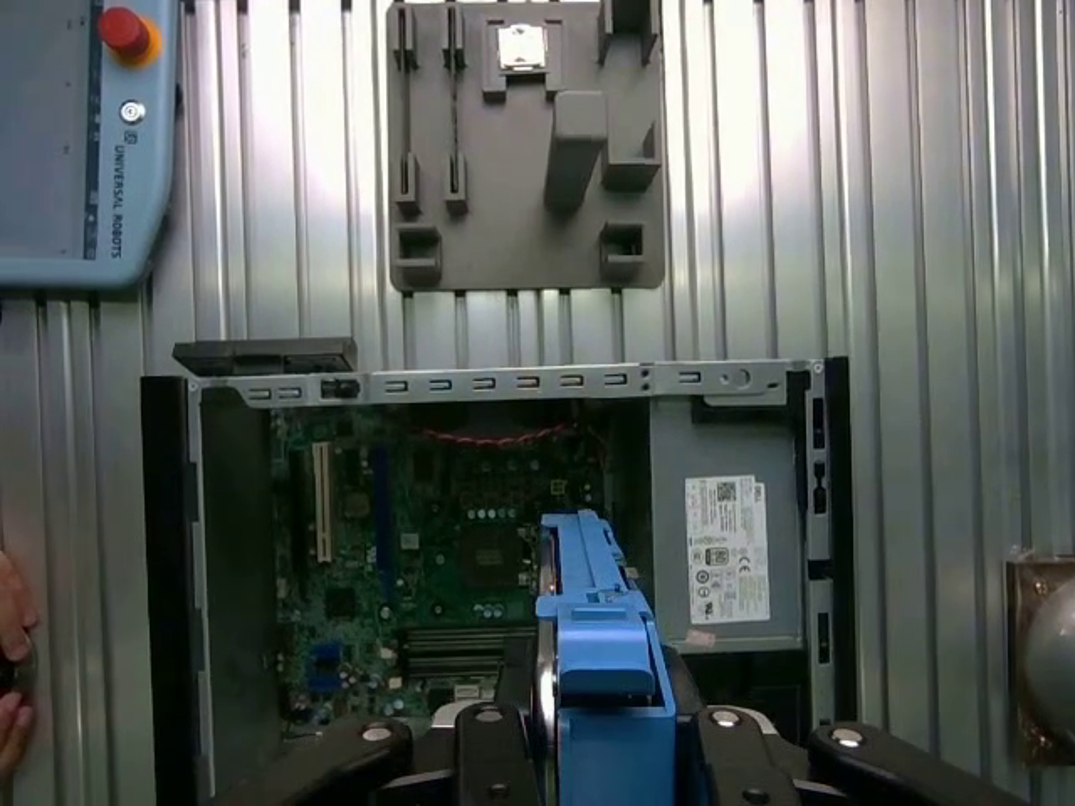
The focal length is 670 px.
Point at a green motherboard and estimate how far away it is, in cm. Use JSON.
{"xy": [437, 539], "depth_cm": 49.0}
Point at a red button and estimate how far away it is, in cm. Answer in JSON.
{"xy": [123, 31], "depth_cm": 44.8}
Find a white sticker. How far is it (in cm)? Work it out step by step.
Pixel: (728, 546)
Opposite edges: (724, 477), (730, 622)
Span in pixels = √((730 − 724)² + (622 − 477)²) = 145 px
Actual span ≈ 7.7 cm
Depth = focal length × actual span ÷ span in pixels = 670 × 7.7 ÷ 145 = 35.6 cm
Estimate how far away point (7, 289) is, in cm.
49.7
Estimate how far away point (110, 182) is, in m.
0.466
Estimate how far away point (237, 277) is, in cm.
50.5
